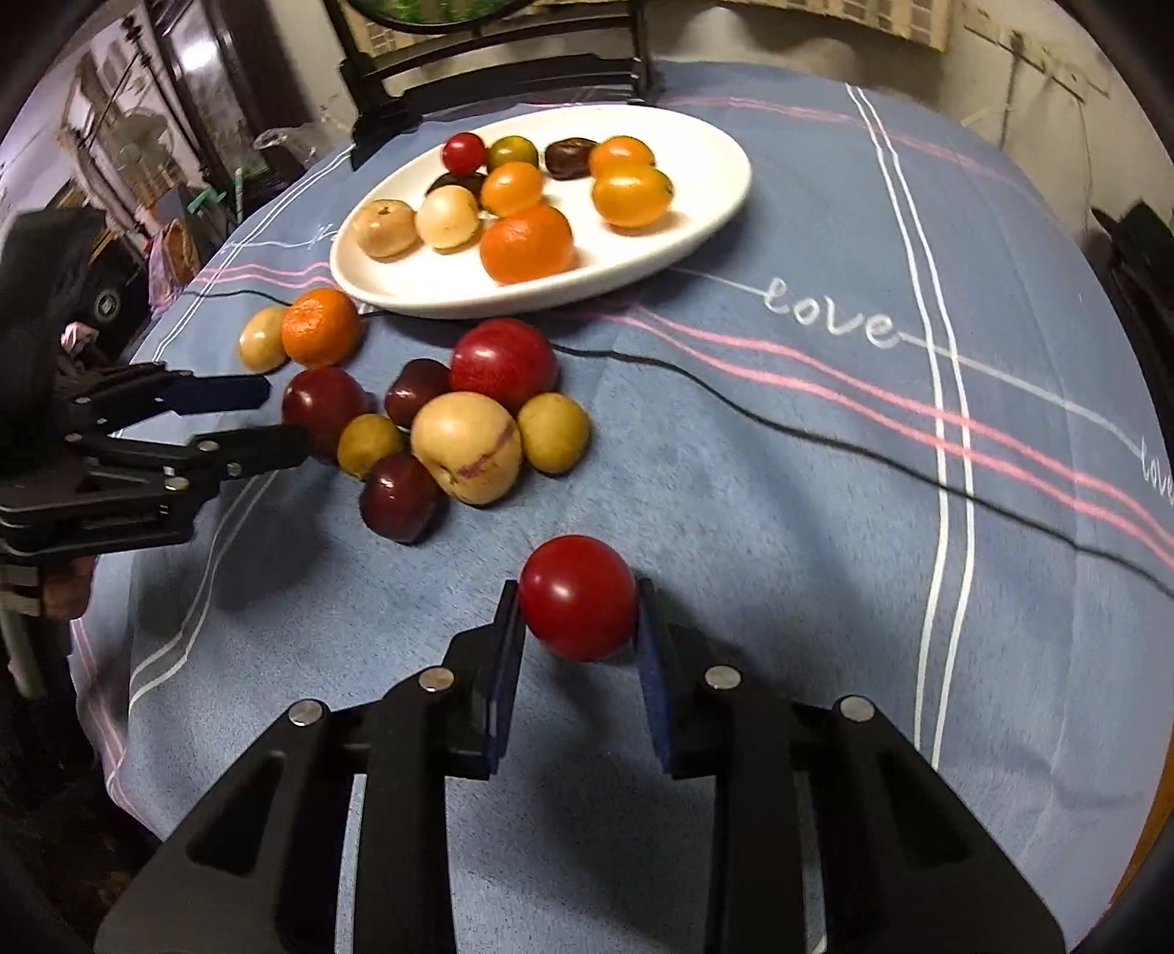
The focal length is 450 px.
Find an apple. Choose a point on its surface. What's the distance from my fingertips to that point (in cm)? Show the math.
Where the fingertips would meet: at (585, 603), depth ≈ 12.9 cm
Apple: at (467, 439), depth ≈ 13.8 cm
Forward = object depth − fingertip depth = 13.8 − 12.9 = 0.9 cm
Right of the fingertips ≈ -3.7 cm
Down from the fingertips ≈ -4.9 cm
Total distance = √(forward² + right² + down²) = √(0.9² + (-3.7)² + (-4.9)²) = 6.2 cm
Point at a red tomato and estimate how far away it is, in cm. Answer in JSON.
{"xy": [577, 588], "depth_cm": 10.1}
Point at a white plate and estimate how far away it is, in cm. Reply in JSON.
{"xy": [706, 166], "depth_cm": 21.6}
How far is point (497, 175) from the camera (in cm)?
21.6
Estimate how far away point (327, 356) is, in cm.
20.5
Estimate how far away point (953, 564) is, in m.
0.116
